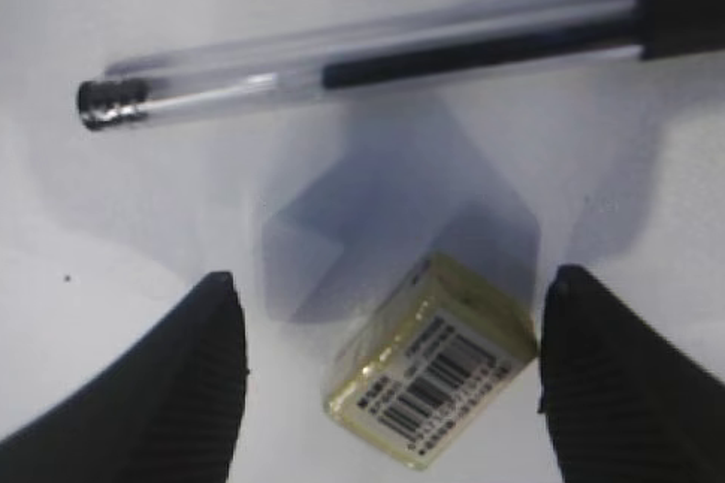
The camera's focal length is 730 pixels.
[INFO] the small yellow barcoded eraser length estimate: 3.5 centimetres
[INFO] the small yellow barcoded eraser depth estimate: 12.0 centimetres
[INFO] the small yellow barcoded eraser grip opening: 2.4 centimetres
